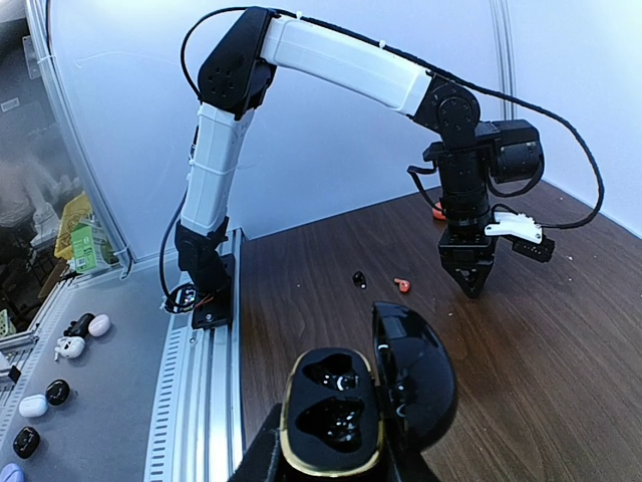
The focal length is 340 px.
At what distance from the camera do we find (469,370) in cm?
34.7

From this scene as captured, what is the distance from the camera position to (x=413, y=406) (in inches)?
2.76

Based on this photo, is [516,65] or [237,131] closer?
[237,131]

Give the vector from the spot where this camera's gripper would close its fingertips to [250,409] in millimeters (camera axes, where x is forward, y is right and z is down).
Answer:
(271, -91, 147)

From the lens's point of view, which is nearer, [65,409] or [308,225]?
[65,409]

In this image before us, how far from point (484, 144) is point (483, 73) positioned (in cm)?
51.1

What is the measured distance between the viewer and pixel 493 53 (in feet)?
2.234

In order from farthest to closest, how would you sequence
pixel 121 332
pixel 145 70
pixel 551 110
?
pixel 551 110 > pixel 145 70 > pixel 121 332

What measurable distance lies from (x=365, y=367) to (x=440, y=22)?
788 millimetres

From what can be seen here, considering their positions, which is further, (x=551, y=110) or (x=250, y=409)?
(x=551, y=110)

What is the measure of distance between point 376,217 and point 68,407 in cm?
66.7

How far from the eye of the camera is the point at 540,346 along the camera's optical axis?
0.342 m

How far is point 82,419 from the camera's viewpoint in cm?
36.3

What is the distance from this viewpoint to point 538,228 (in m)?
0.365

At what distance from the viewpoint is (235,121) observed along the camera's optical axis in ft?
1.252

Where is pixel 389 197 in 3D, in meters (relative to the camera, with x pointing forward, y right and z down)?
(0.810, 0.154, -0.100)

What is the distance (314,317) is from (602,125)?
643 mm

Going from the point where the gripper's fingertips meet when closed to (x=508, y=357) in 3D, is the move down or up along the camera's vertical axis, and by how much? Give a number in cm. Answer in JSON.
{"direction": "down", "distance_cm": 8.5}

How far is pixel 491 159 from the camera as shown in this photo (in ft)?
1.140

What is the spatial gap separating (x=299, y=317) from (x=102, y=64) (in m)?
0.632

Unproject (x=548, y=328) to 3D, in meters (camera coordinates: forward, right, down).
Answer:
(0.359, 0.283, 0.115)

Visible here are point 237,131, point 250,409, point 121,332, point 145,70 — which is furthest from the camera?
point 145,70

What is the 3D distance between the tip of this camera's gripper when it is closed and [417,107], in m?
0.316

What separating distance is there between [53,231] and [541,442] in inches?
57.97

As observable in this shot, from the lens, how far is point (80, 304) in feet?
2.071

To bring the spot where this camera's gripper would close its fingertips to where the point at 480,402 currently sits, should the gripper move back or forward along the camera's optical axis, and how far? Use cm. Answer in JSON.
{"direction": "forward", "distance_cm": 21.6}

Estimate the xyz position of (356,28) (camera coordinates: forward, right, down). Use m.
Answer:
(0.610, 0.064, -0.433)
